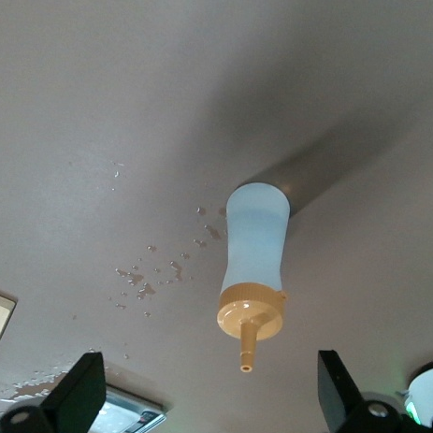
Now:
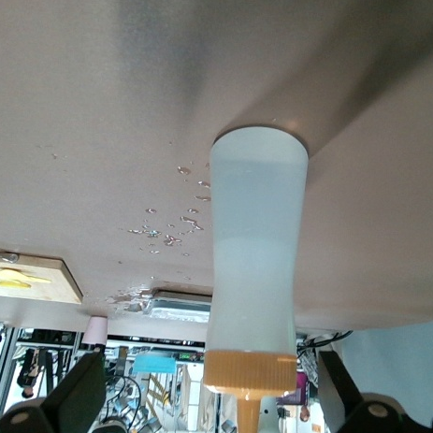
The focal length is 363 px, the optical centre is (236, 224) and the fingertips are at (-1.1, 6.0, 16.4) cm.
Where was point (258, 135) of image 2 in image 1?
[266, 189]
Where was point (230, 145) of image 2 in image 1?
[248, 192]
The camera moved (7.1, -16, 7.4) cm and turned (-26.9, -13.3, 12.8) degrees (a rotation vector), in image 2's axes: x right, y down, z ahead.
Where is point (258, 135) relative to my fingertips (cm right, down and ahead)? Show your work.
Same point in image 1: (266, 189)
Lens distortion: small
Corrected for the turn = (266, 189) rotated by (26.9, 13.3, -12.8) degrees = (336, -32)
Disparity in y = -32 - 135 = -167 px
Pixels from centre = -32 - 224 = -256 px
Depth = (focal length * move down - pixels from centre * move ahead) / disparity = (363 * (-16) - (-256) * 7.4) / (-167) = (-5808 - (-1894.4)) / (-167) = -3913.6 / (-167) = 23.4 cm
Right of the camera = (x - centre x) * depth / focal length = (258 - 236) * 23.4 / 363 = 1.4 cm
Down from the camera = (y - centre y) * depth / focal length = (135 - 224) * 23.4 / 363 = -5.7 cm
From the fingertips = (right, down, depth) - fingertips = (1.4, -5.7, 23.4) - (-1.1, 6.0, 16.4) = (2.5, -11.7, 7.0) cm
Between the fingers? no
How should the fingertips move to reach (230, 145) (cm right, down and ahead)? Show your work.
Same point in image 1: (248, 192)
Lens distortion: small
Corrected for the turn = (248, 192) rotated by (26.9, 13.3, -12.8) degrees = (314, -20)
Disparity in y = -20 - 145 = -165 px
Pixels from centre = -20 - 224 = -244 px
Depth = (focal length * move down - pixels from centre * move ahead) / disparity = (363 * (-16) - (-244) * 7.4) / (-165) = (-5808 - (-1805.6)) / (-165) = -4002.4 / (-165) = 24.3 cm
Right of the camera = (x - centre x) * depth / focal length = (230 - 236) * 24.3 / 363 = -0.4 cm
Down from the camera = (y - centre y) * depth / focal length = (145 - 224) * 24.3 / 363 = -5.3 cm
From the fingertips = (right, down, depth) - fingertips = (-0.4, -5.3, 24.3) - (-1.1, 6.0, 16.4) = (0.7, -11.3, 7.9) cm
Between the fingers? no
